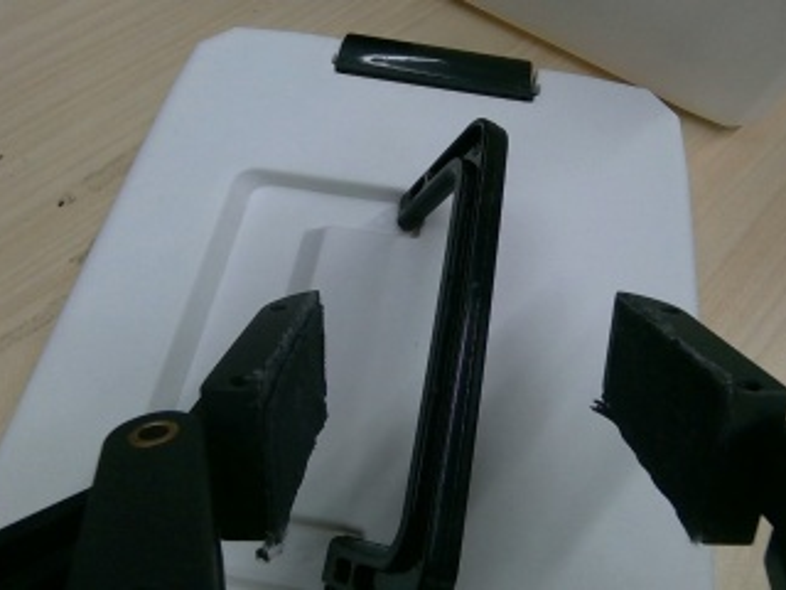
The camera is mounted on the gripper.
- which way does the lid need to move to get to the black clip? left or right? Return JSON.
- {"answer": "left"}
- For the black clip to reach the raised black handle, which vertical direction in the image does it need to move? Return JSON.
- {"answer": "down"}
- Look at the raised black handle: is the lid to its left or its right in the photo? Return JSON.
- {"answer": "right"}
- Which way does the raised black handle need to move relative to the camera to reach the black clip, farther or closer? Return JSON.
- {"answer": "farther"}
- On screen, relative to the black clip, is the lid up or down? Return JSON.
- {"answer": "down"}
